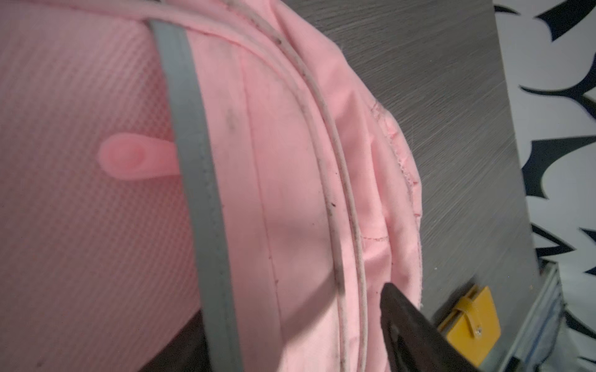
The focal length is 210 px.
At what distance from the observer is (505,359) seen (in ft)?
1.103

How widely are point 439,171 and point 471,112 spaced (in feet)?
0.322

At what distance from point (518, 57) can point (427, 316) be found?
41.2 centimetres

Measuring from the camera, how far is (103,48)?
6.4 centimetres

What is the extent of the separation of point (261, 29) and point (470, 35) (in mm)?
311

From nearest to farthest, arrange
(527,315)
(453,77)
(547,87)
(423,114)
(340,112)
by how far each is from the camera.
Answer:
(340,112), (423,114), (453,77), (547,87), (527,315)

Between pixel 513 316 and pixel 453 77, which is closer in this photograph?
pixel 453 77

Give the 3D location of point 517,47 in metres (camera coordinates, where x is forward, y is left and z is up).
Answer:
(0.340, -0.348, 0.200)

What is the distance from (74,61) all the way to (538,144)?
1.895 feet

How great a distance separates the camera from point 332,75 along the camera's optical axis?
0.119 metres

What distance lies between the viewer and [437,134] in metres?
0.239

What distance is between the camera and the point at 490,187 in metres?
0.301

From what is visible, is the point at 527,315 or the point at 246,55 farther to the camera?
the point at 527,315

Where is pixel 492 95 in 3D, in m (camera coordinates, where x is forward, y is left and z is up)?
(0.298, -0.268, 0.111)

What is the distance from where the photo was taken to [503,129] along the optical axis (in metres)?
0.317

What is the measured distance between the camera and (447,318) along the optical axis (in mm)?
252

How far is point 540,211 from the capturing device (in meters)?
0.411

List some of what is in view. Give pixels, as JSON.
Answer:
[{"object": "grey strip", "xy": [196, 193]}]
